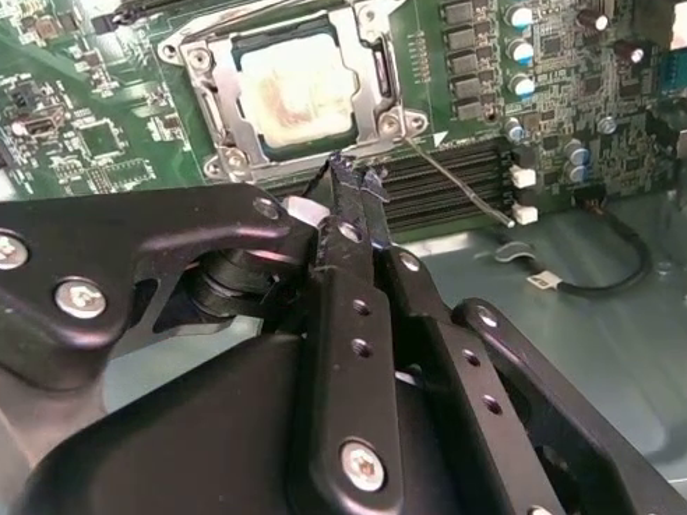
Now find how far the point at x=186, y=331 is from the cpu cover at x=228, y=74. Roughly is fine. Reply in plain English. -> The estimated distance from the point at x=186, y=331 to the cpu cover at x=228, y=74 is 0.14 m.
What's the camera's distance to the cpu cover at x=228, y=74? Roughly is fine. Reply in plain English. -> The depth of the cpu cover at x=228, y=74 is 0.22 m.
Which is nearer to the camera, would you say: the point at x=186, y=331 or the point at x=546, y=224? Reply in plain English. -> Of the point at x=186, y=331 and the point at x=546, y=224, nearest the camera position is the point at x=186, y=331.
What's the depth to the point at x=123, y=155? Roughly is fine. Reply in plain English. -> Measured from the camera, the point at x=123, y=155 is 0.24 m away.
